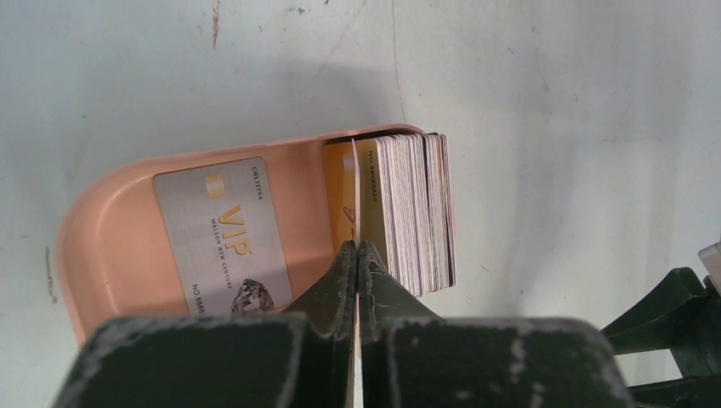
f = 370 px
To be in line with the salmon-pink card holder at column 88, row 221, the fingertips should slide 0.122 m to the left.
Relative to the jaws, the side-to-side position of the silver VIP credit card at column 225, row 234 is 0.071 m to the left.
In the pointing direction, the distance still to close between the jaws and the salmon-pink card holder at column 88, row 221 is 0.017 m.
